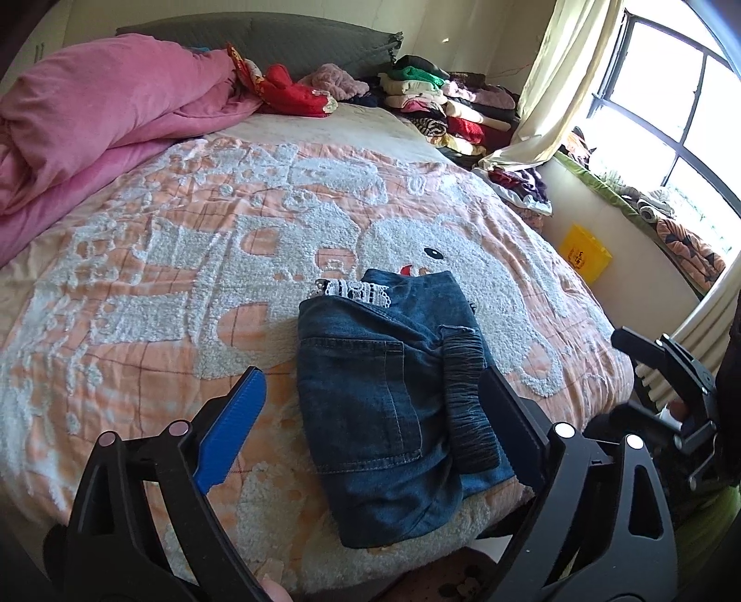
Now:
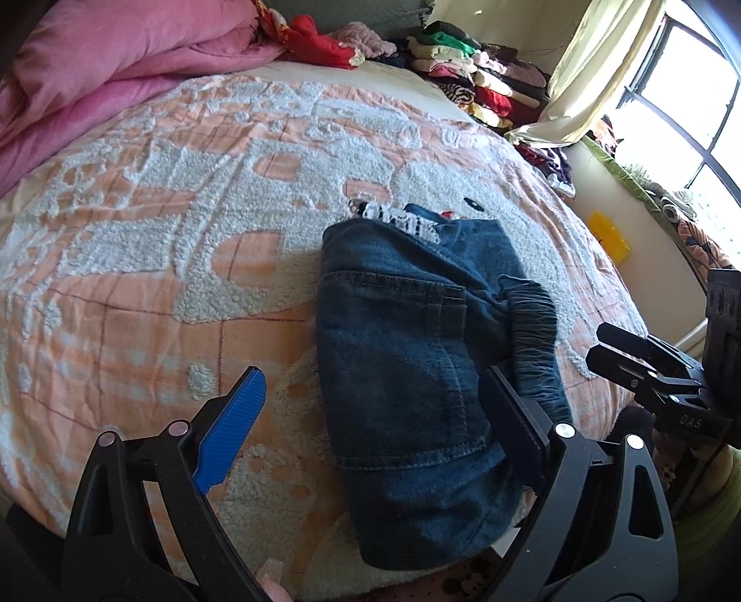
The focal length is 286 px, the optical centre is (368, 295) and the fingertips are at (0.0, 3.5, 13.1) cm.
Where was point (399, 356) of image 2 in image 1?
[353, 396]
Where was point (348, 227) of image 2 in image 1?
[315, 303]
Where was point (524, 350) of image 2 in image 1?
[454, 385]
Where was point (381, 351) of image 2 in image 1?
[341, 393]
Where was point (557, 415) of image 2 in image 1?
[481, 432]
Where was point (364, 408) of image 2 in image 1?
[331, 432]
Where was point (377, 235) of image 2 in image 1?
[336, 308]
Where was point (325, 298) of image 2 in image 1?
[301, 358]
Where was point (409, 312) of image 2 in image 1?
[361, 364]
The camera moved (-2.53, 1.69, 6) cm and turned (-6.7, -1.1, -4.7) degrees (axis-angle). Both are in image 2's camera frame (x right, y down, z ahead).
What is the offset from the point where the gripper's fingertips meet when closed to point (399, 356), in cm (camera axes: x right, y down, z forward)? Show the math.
Same point in image 1: (353, 396)
Lens distortion: small
Corrected for the turn = (353, 396) rotated by (6.7, 1.1, 4.7) degrees = (352, 358)
Parallax in x = 352 - 399 = -47 px
Pixels from centre = 352 - 368 = -16 px
Depth = (focal length * move right - pixels from centre * move ahead) / parallax = (286 * (-2.53) - (-16) * 6) / (-47) = (-723.58 - (-96)) / (-47) = -627.58 / (-47) = 13.4 cm
Right of the camera = (x - centre x) * depth / focal length = (399 - 368) * 13.4 / 286 = 1.5 cm
Down from the camera = (y - centre y) * depth / focal length = (356 - 295) * 13.4 / 286 = 2.9 cm
From the fingertips = (right, down, depth) - fingertips = (1.5, 2.9, 13.4) - (0.0, 3.5, 13.1) = (1.5, -0.6, 0.3) cm
Would closing now pinch that exact spot? yes
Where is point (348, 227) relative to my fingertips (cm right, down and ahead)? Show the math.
Same point in image 1: (315, 303)
Lens distortion: too large to triangulate
Depth: about 16.6 cm
Right of the camera = (x - centre x) * depth / focal length = (348 - 368) * 16.6 / 286 = -1.2 cm
Down from the camera = (y - centre y) * depth / focal length = (227 - 295) * 16.6 / 286 = -3.9 cm
From the fingertips = (right, down, depth) - fingertips = (-1.2, -3.9, 16.6) - (0.0, 3.5, 13.1) = (-1.2, -7.4, 3.5) cm
Would closing now pinch that exact spot? no
